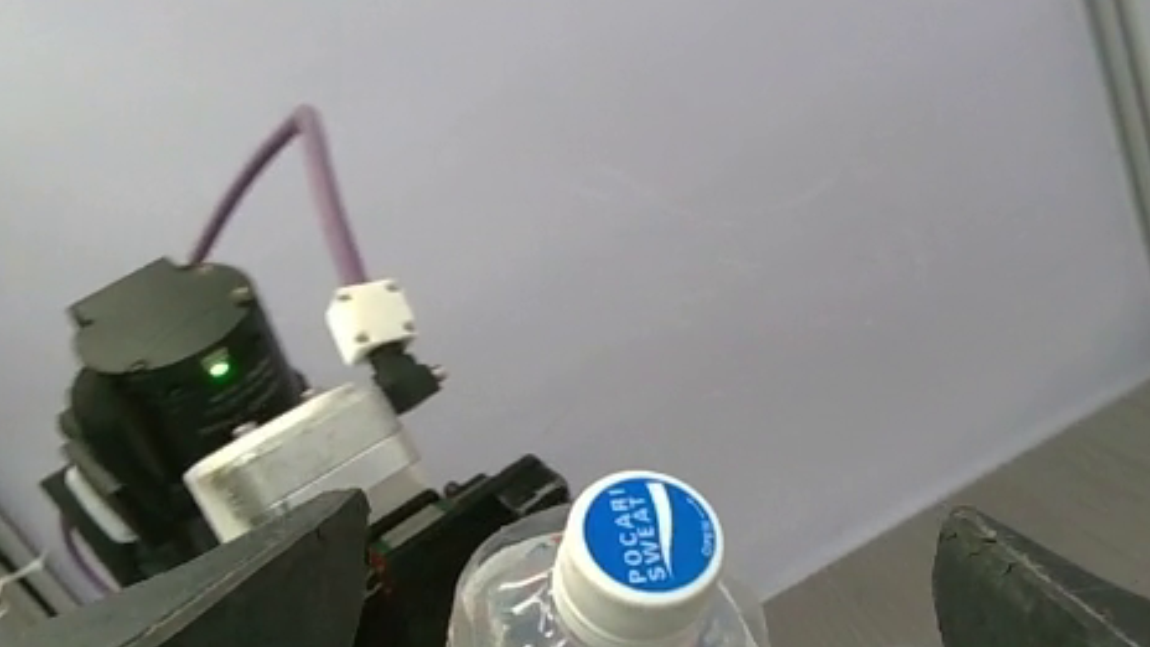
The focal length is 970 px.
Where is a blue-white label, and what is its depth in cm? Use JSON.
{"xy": [650, 534], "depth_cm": 17.9}
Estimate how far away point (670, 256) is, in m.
0.828
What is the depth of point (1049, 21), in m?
0.844
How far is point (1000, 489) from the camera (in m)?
0.861
